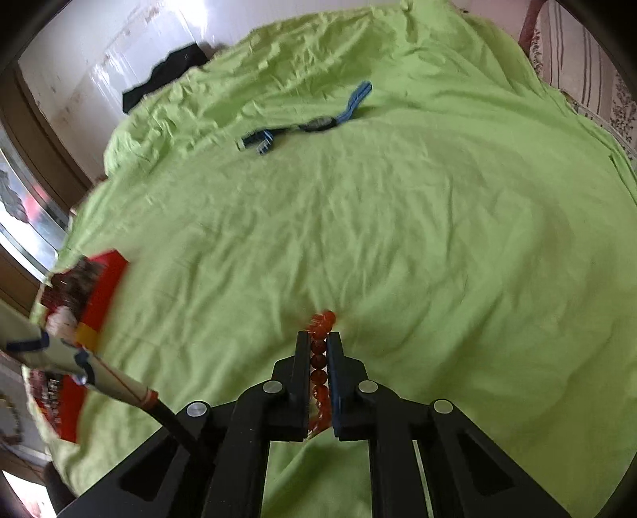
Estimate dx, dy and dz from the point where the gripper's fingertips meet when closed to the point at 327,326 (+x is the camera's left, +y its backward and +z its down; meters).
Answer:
(-0.006, -0.006, -0.007)

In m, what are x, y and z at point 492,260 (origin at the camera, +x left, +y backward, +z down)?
(-0.111, -0.123, -0.009)

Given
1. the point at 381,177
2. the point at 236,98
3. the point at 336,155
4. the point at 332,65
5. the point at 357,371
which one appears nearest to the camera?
the point at 357,371

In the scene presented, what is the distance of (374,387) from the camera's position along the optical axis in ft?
0.252

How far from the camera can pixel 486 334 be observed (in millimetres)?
103

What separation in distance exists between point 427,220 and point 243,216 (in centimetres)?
16.6

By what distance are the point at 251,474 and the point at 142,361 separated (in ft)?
0.606

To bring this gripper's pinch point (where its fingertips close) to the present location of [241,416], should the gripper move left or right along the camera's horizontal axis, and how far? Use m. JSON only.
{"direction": "left", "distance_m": 0.023}

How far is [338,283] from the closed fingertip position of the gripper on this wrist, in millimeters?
44

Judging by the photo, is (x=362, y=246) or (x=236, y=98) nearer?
(x=362, y=246)

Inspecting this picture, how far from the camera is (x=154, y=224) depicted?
0.288 metres

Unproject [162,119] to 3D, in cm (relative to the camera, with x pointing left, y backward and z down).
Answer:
(35.8, -40.6, -36.6)

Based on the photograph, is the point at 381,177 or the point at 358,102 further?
the point at 358,102

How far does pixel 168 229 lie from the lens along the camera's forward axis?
0.261 m

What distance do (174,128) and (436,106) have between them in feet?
1.710

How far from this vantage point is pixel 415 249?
150 millimetres

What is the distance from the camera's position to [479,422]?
8.2 centimetres

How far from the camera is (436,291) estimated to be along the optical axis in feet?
0.428

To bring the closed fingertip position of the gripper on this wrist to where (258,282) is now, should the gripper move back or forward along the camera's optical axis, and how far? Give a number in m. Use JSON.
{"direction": "forward", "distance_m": 0.047}

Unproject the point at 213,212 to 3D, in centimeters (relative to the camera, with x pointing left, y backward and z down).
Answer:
(11.1, -24.6, -6.9)

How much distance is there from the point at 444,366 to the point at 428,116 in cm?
28.3

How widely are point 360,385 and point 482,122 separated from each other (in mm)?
301

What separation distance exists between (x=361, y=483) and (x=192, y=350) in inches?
5.63

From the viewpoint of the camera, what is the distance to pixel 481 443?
46 mm

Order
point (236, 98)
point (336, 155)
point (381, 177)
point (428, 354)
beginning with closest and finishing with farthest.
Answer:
point (428, 354) → point (381, 177) → point (336, 155) → point (236, 98)

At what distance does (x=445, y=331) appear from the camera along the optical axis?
114 millimetres

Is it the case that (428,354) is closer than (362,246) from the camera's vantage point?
Yes
